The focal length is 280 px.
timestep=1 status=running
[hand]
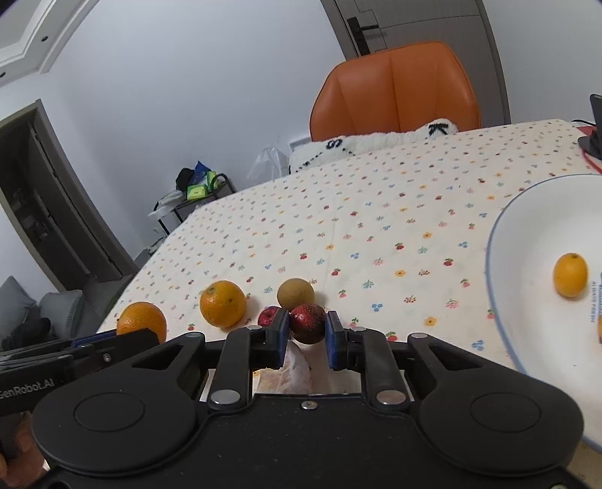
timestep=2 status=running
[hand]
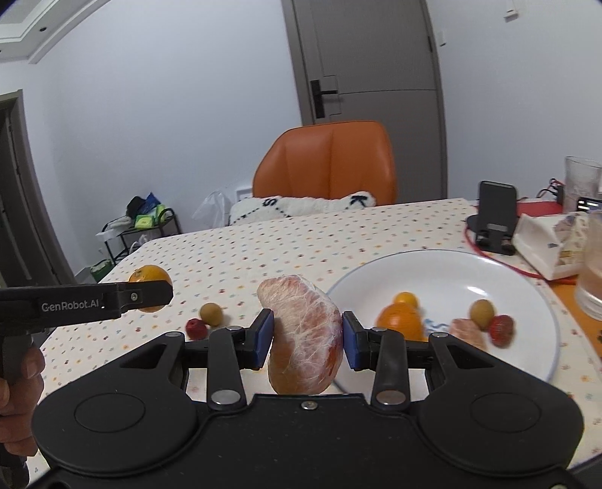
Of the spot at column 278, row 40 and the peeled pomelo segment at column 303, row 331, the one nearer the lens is the peeled pomelo segment at column 303, row 331.
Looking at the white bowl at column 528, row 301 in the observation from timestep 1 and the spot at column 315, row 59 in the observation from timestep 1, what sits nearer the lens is the white bowl at column 528, row 301 in the observation from timestep 1.
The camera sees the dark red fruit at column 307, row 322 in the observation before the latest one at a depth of 5.1 in.
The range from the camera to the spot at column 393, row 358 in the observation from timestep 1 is 2.9 in.
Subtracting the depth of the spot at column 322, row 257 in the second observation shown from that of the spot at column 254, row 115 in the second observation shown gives 46.9 in.
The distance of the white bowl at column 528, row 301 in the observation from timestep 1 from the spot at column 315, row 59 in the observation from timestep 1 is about 63.1 in.
